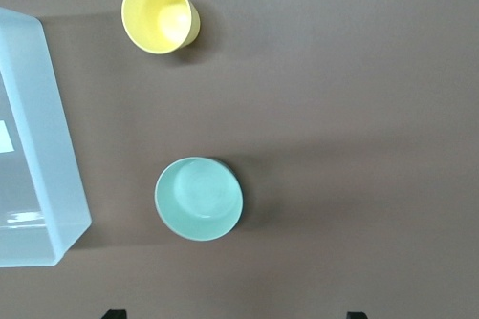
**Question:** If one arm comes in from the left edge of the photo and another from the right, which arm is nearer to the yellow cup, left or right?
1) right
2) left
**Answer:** 2)

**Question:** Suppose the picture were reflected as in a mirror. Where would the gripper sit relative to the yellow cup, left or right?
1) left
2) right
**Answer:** 1)

